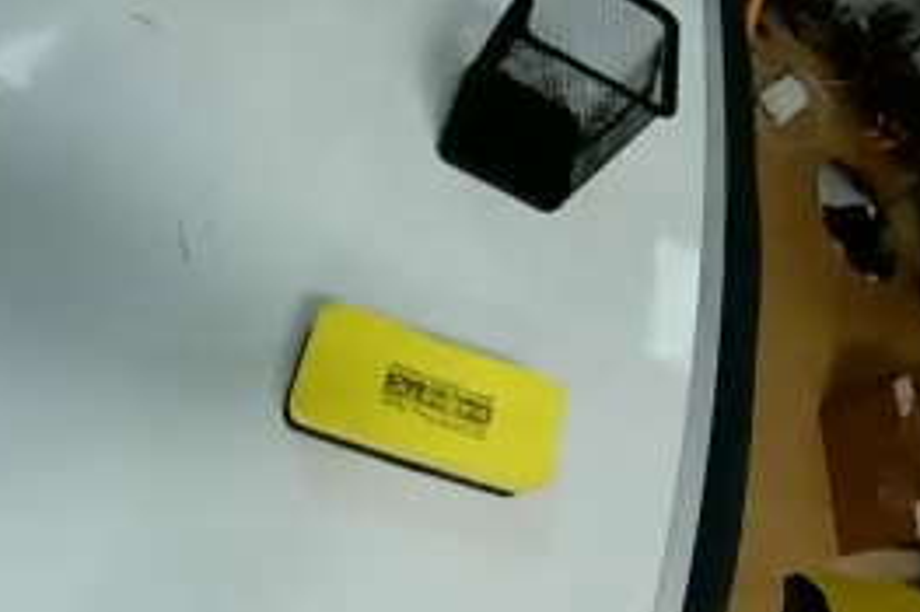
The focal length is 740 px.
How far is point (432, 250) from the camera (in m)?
0.342
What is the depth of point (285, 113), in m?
0.350
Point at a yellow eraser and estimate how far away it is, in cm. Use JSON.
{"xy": [390, 389], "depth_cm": 28.1}
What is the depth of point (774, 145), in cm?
174.7
